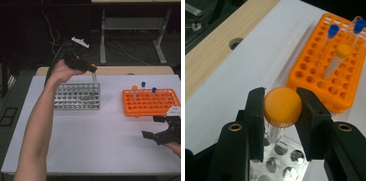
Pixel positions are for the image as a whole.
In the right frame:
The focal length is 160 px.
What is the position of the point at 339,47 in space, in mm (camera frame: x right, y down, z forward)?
(92, -63, 244)

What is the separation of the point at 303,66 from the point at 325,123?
264 mm

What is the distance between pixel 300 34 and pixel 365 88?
20.8 cm

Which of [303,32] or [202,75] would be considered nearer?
[202,75]

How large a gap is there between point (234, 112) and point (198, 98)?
0.077 meters

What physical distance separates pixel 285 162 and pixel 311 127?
14.9 centimetres

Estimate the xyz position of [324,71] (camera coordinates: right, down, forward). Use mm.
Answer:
(87, -34, 298)

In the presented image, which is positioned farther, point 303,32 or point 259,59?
point 303,32

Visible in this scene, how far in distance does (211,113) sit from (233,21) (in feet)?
0.961

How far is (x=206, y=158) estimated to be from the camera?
0.205 ft

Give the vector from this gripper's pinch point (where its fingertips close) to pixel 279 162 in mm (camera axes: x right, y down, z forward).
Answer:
(2, 84, 92)

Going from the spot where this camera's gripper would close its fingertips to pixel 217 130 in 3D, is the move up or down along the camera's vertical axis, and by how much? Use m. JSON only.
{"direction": "down", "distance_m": 0.065}

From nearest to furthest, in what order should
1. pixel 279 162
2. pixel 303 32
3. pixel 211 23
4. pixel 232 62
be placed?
pixel 279 162
pixel 232 62
pixel 303 32
pixel 211 23

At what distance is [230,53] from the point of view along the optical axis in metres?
0.374

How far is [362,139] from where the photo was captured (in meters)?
0.066

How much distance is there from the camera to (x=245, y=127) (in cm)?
7.0

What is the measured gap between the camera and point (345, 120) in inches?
13.07

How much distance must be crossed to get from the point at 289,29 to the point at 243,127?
0.418m

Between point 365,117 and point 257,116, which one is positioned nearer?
point 257,116

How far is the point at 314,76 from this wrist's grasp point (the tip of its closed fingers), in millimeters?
215

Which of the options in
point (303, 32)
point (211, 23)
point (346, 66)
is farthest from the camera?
point (211, 23)

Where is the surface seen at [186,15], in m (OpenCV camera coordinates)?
(-0.786, -0.660, 1.373)

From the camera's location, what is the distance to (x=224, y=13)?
1438 mm

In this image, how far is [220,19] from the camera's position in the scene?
139.2 cm

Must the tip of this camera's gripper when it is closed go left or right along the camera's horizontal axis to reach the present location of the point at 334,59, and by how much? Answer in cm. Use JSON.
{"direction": "right", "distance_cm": 8.9}

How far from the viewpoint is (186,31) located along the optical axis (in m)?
1.290

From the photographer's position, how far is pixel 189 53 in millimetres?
384
